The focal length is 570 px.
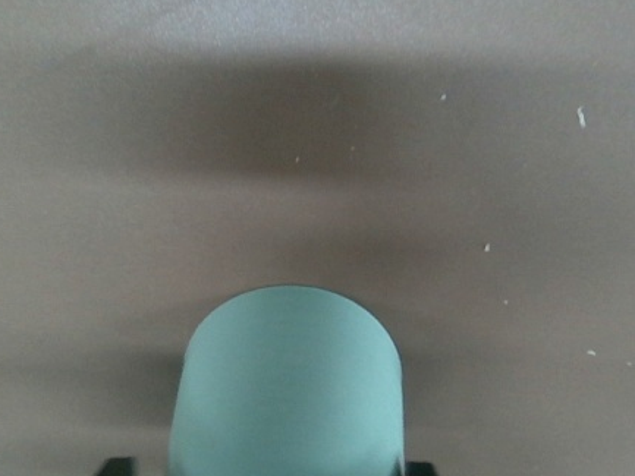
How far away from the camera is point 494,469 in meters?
0.206

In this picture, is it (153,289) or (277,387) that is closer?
(277,387)

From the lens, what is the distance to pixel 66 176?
0.169m

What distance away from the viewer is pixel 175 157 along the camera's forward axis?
167 millimetres

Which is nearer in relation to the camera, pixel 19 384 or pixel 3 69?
pixel 3 69

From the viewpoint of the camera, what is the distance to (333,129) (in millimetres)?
165

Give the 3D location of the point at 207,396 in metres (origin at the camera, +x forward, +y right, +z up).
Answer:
(0.149, -0.029, -0.042)

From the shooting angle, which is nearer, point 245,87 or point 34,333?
point 245,87

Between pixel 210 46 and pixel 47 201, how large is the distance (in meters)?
0.068

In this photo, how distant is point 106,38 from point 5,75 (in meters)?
0.031

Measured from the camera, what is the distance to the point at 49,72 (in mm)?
159

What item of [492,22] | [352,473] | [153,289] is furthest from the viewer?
[153,289]

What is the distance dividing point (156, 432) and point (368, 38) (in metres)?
0.151

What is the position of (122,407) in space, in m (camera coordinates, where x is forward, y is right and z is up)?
(0.197, -0.069, -0.061)

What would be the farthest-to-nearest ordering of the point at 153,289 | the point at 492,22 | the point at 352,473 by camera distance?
the point at 153,289 > the point at 492,22 > the point at 352,473

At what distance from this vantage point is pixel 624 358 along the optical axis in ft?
0.623

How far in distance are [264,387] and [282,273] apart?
4.5 cm

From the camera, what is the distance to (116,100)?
0.531 ft

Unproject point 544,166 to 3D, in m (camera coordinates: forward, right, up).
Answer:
(0.168, 0.067, 0.021)

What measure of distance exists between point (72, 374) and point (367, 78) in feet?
0.454

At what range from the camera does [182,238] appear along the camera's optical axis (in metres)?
0.176

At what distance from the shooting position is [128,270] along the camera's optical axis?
179 millimetres

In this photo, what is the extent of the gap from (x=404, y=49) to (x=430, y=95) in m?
0.015
